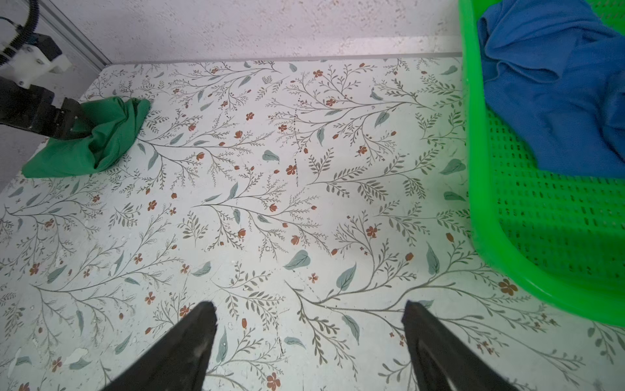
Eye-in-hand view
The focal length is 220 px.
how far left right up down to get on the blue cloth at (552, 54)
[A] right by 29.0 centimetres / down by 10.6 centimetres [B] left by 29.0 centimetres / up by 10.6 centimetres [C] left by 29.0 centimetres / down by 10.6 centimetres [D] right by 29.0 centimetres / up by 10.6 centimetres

[D] right by 29.0 centimetres / up by 10.6 centimetres

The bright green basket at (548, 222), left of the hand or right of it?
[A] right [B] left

[A] right

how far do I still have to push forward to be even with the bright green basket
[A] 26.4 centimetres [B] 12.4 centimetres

[B] 12.4 centimetres

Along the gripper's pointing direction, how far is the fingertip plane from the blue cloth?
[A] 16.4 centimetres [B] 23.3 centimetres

[B] 23.3 centimetres

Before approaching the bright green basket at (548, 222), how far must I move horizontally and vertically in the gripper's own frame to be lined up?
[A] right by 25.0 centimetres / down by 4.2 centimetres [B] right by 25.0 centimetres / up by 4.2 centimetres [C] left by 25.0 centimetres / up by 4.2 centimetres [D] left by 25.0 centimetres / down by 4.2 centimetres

[A] right by 25.0 centimetres / down by 4.2 centimetres

